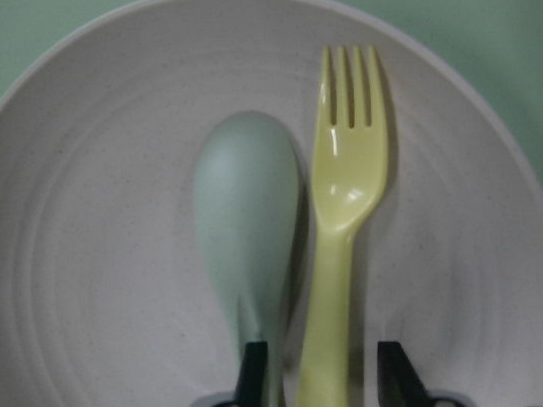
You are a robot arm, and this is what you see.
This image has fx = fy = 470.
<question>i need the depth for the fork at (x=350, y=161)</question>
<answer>0.149 meters</answer>
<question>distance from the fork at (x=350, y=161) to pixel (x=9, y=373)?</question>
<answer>0.145 meters</answer>
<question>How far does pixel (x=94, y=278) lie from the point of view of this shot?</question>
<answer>0.174 meters</answer>
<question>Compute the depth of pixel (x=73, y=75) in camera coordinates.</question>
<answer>0.154 meters</answer>
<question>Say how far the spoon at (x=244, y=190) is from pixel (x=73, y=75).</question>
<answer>0.067 meters</answer>
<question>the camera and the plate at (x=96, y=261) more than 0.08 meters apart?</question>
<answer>yes</answer>
